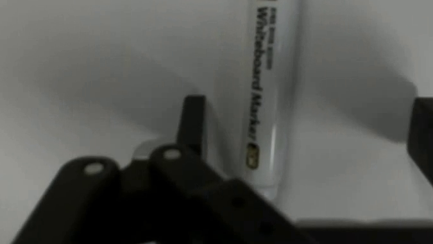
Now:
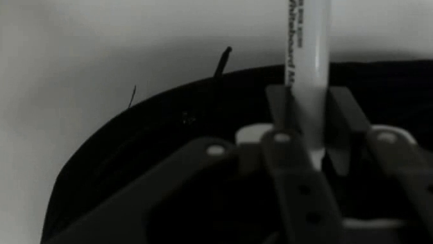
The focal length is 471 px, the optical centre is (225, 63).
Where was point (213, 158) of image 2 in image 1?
on the gripper
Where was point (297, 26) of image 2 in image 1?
moved
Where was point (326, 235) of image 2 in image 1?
on the gripper
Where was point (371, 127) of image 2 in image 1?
on the gripper
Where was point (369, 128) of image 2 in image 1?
on the gripper
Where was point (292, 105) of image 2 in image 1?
on the gripper
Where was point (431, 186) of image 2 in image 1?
on the gripper
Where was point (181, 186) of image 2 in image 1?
on the gripper
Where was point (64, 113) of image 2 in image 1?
out of view
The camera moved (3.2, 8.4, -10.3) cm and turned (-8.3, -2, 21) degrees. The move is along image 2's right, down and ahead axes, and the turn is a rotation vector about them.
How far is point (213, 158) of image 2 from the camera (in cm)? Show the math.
Same point in image 1: it moves with the camera, so can't triangulate
Depth ≈ 11.7 cm
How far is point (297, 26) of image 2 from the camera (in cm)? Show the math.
Same point in image 1: it moved, so can't triangulate
Depth ≈ 15.7 cm
